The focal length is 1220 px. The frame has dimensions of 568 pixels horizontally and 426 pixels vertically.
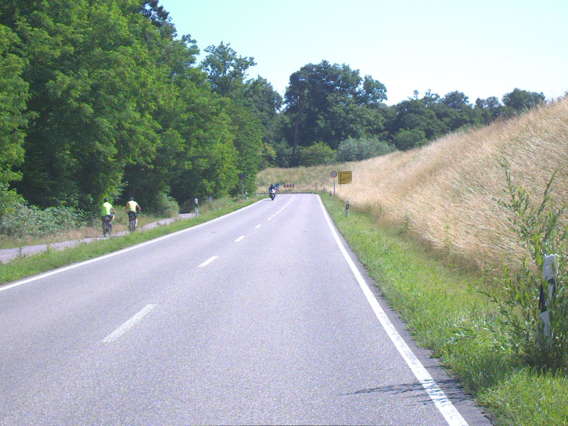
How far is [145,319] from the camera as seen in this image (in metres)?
14.4

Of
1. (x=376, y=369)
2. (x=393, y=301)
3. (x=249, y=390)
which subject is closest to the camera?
(x=249, y=390)

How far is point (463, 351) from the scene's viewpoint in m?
10.9

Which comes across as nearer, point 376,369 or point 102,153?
point 376,369

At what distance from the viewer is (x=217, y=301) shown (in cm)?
1669

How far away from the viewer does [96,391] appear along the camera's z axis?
924 centimetres

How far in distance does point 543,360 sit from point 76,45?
4364cm

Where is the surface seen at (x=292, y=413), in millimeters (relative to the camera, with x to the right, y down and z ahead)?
(59, 1372, 8373)

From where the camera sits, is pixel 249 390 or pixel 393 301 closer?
pixel 249 390

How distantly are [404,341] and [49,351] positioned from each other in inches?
140

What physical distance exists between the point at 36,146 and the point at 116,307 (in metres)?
32.1

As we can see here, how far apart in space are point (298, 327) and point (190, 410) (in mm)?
5217

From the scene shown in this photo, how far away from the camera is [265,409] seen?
8.53 m

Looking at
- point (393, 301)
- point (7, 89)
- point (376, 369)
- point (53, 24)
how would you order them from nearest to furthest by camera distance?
point (376, 369) → point (393, 301) → point (7, 89) → point (53, 24)

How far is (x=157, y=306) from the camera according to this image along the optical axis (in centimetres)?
1600

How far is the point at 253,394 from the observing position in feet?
30.0

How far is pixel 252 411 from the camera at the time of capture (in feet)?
28.0

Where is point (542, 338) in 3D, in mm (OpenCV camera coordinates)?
(1974, 946, 9273)

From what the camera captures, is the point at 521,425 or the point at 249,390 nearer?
the point at 521,425

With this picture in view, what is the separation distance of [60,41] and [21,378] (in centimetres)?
4197

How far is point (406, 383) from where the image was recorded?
969cm

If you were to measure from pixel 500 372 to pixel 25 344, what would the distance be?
16.8 ft

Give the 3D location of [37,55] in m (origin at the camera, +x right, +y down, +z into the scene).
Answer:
(-10.67, -6.75, 52.61)
